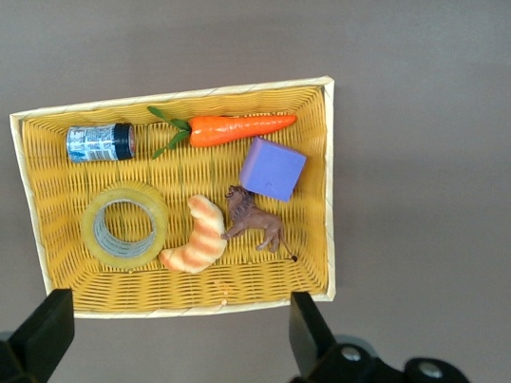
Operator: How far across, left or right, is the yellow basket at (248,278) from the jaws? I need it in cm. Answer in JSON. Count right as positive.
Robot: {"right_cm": 6.9}
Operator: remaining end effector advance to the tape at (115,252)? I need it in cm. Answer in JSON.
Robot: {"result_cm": 32.6}
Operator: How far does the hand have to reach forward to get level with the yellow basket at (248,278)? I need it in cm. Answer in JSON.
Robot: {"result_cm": 34.3}
